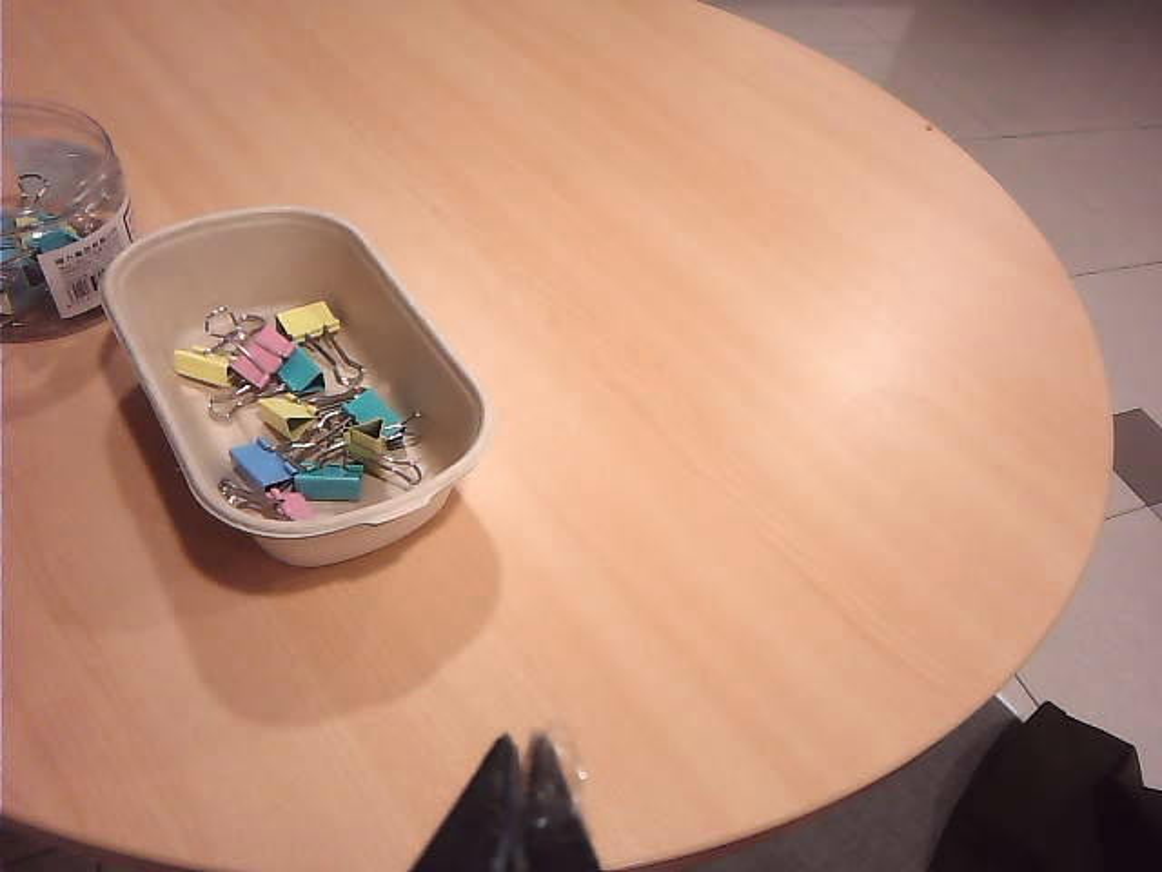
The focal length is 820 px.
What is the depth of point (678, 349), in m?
0.451
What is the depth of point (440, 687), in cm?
30.2
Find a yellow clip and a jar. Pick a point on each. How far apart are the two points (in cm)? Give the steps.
Yellow clip: pixel (304, 322), depth ~ 39.6 cm
Jar: pixel (66, 204), depth ~ 37.2 cm
Difference in the image plane ~ 11.1 cm
Depth difference = 39.6 - 37.2 = 2.4 cm
Total distance = sqrt(difference in the image plane**2 + depth difference**2) = sqrt(11.1**2 + 2.4**2) = 11.4 cm
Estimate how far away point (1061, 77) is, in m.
2.792
